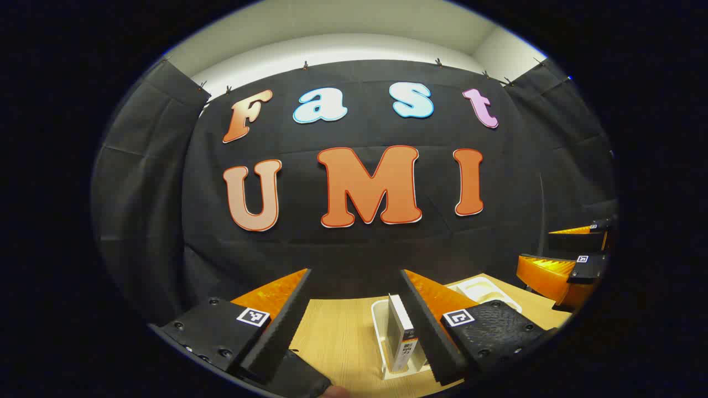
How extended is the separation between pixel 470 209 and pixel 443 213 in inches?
4.81

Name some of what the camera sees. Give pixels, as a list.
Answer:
- wooden counter (337, 337)

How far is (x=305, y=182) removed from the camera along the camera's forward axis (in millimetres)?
661

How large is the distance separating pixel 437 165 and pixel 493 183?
29.8 cm

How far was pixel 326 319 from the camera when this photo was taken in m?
0.529

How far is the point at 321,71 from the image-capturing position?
667 millimetres

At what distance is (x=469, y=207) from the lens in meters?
0.608

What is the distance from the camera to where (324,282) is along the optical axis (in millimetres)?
676

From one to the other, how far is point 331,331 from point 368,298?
27.3cm

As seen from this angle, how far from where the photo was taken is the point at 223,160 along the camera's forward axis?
668mm

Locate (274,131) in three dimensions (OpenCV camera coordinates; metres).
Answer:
(-0.347, -0.354, 0.665)

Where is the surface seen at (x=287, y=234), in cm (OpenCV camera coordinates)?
(-26.1, 14.7, 66.6)

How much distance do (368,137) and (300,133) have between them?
0.280 meters

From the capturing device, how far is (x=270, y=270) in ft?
2.216

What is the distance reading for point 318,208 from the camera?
0.661 meters
